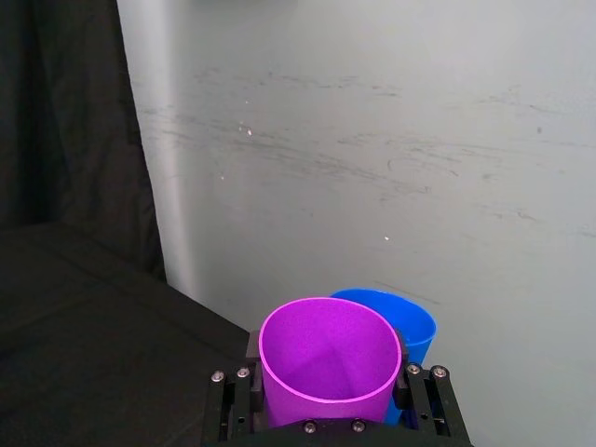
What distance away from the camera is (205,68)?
0.763 metres

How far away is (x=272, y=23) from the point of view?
2.095 ft

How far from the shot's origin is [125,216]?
855 mm

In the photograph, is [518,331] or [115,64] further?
[115,64]

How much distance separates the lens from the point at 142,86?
0.873 m

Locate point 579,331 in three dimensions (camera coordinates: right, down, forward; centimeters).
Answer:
(38.7, 14.7, 49.8)

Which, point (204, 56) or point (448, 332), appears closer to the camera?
point (448, 332)

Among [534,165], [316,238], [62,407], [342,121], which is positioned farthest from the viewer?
[316,238]

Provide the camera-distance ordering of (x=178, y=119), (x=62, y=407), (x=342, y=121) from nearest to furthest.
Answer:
(x=62, y=407), (x=342, y=121), (x=178, y=119)

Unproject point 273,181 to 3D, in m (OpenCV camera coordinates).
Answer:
(-0.049, -0.087, 0.745)

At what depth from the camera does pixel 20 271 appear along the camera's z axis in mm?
565

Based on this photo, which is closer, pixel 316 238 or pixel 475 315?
pixel 475 315

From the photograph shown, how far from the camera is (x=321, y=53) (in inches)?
23.64

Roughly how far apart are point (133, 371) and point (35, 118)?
557 mm

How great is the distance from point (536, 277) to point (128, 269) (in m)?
0.610

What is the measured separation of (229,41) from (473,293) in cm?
63.0

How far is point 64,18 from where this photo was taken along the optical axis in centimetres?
67.6

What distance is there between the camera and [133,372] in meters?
0.390

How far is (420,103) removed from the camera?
1.748 feet

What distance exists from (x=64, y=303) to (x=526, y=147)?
64.9 cm

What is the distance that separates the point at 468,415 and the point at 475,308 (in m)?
0.215

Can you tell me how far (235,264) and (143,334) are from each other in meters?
0.460

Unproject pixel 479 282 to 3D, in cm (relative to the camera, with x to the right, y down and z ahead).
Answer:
(27.9, 9.0, 55.9)
